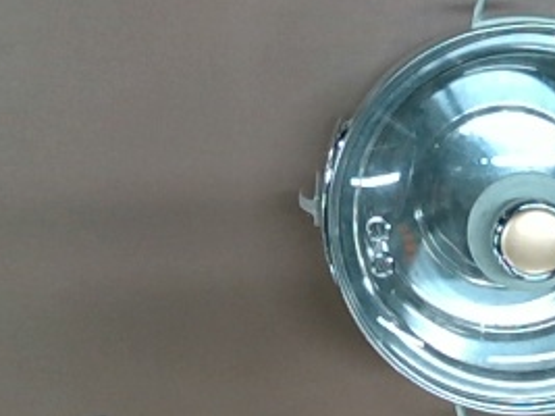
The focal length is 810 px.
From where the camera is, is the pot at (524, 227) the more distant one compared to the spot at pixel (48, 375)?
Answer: no
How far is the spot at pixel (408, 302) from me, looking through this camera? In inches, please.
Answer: The depth is 20.9 inches.
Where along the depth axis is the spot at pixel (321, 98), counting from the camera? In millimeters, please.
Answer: Somewhere near 611 millimeters.
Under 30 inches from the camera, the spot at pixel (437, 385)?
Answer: yes
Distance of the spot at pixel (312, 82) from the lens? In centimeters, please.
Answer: 61.0 centimeters, roughly.
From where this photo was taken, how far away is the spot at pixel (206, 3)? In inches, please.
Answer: That's 24.3 inches.
